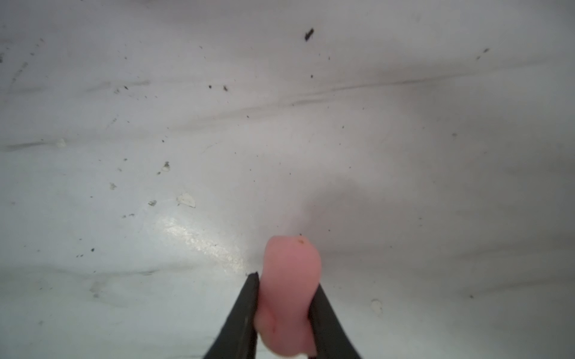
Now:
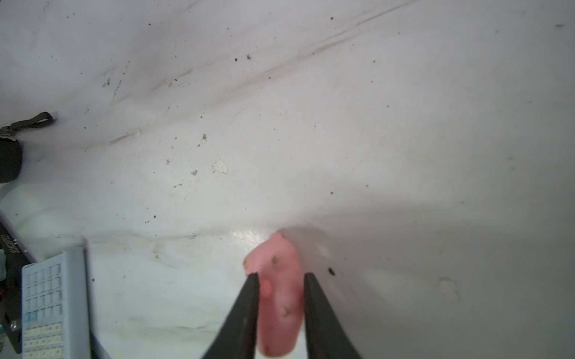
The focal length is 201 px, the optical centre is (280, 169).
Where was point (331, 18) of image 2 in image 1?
[312, 76]
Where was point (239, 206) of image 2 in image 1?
[208, 243]
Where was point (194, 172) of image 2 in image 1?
[152, 203]
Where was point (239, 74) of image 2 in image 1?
[213, 104]
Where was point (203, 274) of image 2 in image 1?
[162, 311]
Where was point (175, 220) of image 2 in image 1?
[125, 255]
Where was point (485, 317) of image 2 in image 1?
[395, 322]
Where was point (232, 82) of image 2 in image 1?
[205, 110]
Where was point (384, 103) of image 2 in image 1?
[347, 165]
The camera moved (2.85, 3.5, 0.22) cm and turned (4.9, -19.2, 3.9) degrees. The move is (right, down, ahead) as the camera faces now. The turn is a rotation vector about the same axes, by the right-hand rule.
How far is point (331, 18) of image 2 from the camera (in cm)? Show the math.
In image 1: (312, 76)
Lens distortion: small, but non-square pixels can throw off triangulation
Estimated depth ≈ 11.7 cm
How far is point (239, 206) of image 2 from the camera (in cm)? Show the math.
In image 1: (208, 243)
Lens distortion: small
Corrected for the turn = (208, 243) rotated by (-4.9, 19.2, -3.9) degrees = (283, 261)
Disparity in y = 261 - 206 = 55 px
Pixels from centre = 261 - 169 = 92 px
Depth = (focal length × move down - pixels from centre × move ahead) / disparity = (201 × 3.5 - 92 × 0.22) / 55 = (703.5 - 20.24) / 55 = 683.26 / 55 = 12.4 cm
